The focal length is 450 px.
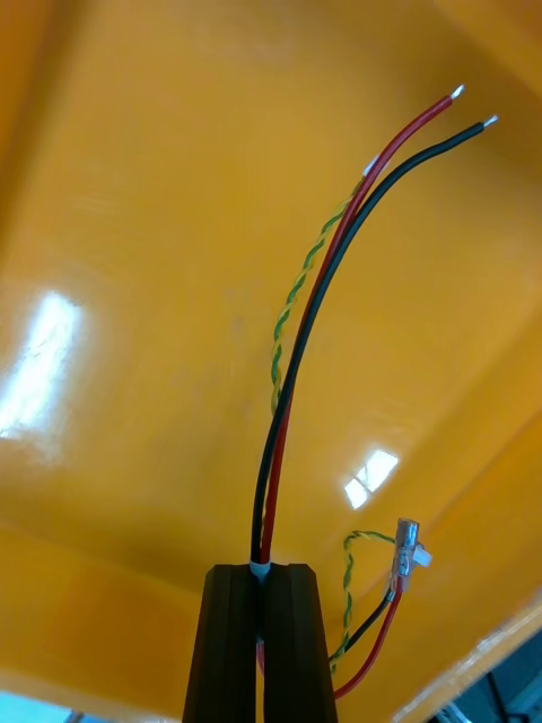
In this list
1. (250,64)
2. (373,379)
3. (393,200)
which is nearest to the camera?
(250,64)

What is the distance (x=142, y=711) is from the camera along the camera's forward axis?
20.9 centimetres

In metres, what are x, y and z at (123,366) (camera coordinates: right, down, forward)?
(-0.064, 0.003, 0.206)

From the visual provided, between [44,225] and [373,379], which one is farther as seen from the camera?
[373,379]

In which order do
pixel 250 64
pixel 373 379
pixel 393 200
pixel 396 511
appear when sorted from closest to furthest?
pixel 250 64 < pixel 393 200 < pixel 373 379 < pixel 396 511

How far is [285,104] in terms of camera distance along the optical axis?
0.166m

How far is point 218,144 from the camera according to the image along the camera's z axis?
170mm

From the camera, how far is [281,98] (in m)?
0.165

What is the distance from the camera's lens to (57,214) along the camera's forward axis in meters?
0.178

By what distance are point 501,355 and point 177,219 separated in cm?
16.1

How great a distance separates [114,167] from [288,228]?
7.2cm

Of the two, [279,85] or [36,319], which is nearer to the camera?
[279,85]

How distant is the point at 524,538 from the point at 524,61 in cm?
19.6

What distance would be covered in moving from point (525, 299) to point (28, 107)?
218 millimetres

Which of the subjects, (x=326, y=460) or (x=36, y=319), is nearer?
(x=36, y=319)

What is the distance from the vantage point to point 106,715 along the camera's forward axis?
0.206 m

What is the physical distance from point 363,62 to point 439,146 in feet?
0.139

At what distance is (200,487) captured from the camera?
0.235 meters

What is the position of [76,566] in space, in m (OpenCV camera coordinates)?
(-0.103, 0.114, 0.245)

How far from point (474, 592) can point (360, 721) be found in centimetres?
10.0

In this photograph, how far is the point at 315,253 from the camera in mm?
188

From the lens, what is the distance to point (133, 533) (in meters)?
0.245

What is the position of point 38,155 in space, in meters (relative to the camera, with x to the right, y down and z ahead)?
(-0.085, -0.079, 0.168)
